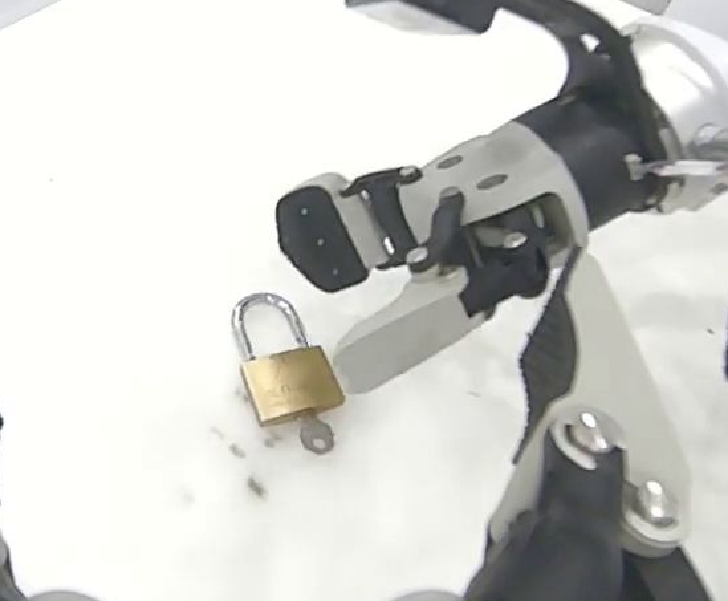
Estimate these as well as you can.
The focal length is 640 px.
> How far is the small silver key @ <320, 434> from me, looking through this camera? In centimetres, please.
32.4
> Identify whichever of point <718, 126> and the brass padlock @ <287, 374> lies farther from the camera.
brass padlock @ <287, 374>
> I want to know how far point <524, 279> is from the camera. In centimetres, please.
25.0
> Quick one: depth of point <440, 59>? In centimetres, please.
54.9
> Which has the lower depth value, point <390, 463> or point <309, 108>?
point <390, 463>
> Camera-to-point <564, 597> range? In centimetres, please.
7.5
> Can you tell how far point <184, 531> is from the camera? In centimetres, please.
28.5
